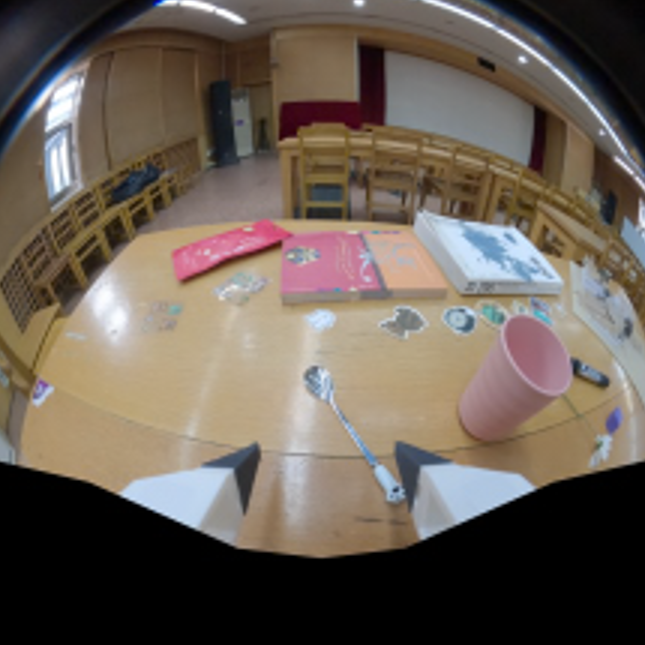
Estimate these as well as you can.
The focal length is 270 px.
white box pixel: (484, 253)
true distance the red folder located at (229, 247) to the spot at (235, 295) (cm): 12.6
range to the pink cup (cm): 14.2
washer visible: no
